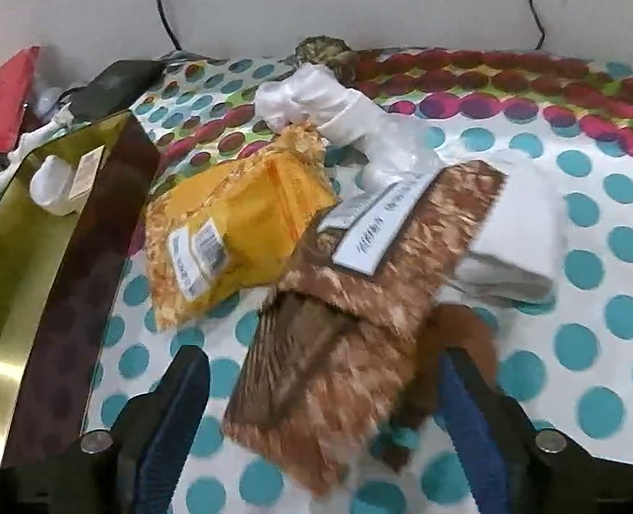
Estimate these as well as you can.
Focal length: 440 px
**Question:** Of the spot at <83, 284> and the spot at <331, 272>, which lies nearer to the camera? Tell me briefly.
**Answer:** The spot at <331, 272>, by the look of it.

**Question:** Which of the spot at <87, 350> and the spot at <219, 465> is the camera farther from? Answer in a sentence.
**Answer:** The spot at <87, 350> sits farther back.

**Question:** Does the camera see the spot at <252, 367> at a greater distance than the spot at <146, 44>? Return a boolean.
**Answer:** False

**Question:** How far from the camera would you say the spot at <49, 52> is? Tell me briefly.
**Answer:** Looks like 567 mm.

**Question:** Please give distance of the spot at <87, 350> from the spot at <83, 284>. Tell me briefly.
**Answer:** Roughly 44 mm.

